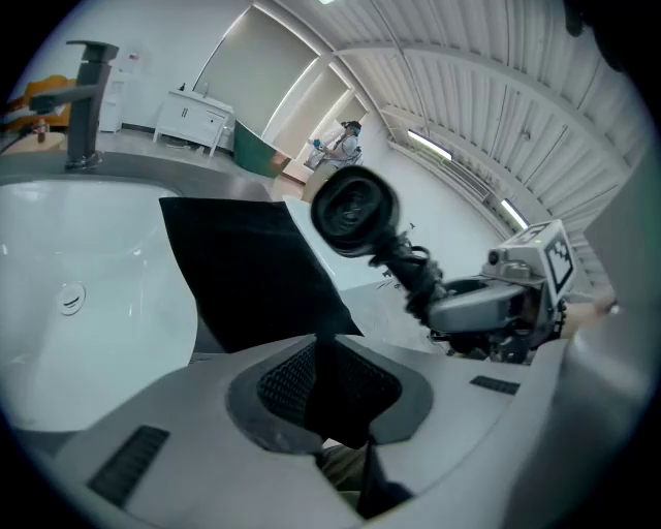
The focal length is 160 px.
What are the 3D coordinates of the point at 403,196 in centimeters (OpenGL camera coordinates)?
(222.3, 187.9, -413.7)

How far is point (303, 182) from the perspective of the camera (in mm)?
4040

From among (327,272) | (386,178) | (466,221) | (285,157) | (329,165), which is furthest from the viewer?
(386,178)

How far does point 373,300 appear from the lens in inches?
80.77

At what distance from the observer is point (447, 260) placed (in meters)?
3.48

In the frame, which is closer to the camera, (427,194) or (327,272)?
(327,272)

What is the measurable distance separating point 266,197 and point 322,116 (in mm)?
4007

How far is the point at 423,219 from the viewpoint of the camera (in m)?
3.84

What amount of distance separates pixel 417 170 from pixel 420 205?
1045 millimetres

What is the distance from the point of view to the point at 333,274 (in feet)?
2.26

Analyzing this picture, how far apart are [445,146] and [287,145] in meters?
3.60

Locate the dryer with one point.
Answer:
[353,209]

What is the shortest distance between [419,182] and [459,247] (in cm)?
209.7

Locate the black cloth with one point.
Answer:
(253, 274)

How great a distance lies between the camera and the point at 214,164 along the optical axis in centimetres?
181.6

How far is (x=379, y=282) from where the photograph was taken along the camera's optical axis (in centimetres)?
102.0

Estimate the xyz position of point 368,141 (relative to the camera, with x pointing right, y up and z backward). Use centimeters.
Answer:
(116.4, 344.6, -376.4)

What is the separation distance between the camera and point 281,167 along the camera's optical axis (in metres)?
2.83

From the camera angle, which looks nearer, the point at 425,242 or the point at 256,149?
the point at 256,149
